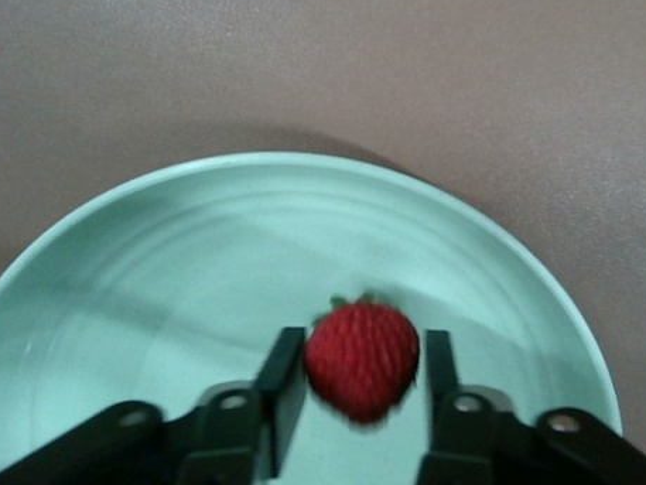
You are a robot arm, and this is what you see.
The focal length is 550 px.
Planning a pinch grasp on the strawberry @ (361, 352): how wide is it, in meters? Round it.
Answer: Just about 0.03 meters.
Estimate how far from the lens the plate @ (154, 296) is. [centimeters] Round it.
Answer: It's about 17 centimeters away.
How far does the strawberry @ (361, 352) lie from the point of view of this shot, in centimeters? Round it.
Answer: The depth is 13 centimeters.
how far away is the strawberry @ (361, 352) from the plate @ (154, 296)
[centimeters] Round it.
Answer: That's roughly 8 centimeters.
